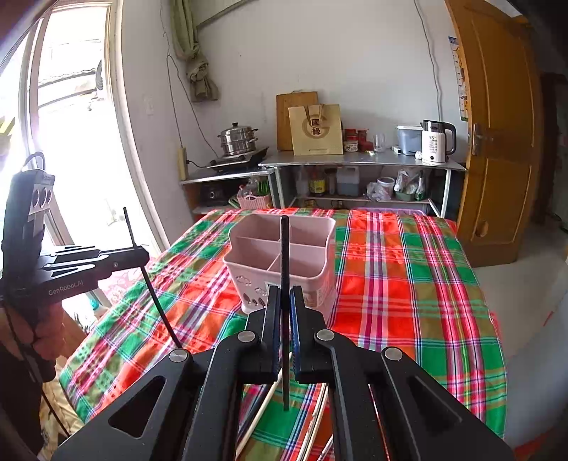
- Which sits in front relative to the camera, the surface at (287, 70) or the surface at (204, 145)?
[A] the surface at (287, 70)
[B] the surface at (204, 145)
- A
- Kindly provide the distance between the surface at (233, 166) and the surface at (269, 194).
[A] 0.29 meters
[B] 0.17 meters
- A
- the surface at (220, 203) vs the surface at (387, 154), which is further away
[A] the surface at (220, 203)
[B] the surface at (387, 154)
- A
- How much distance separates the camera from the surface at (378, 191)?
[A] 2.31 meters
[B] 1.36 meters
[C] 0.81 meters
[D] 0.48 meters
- B
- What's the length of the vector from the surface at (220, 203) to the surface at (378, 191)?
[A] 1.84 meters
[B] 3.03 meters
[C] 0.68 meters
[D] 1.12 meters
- D
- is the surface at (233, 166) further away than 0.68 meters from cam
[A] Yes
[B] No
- A
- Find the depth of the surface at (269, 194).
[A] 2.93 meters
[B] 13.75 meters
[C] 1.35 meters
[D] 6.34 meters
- C
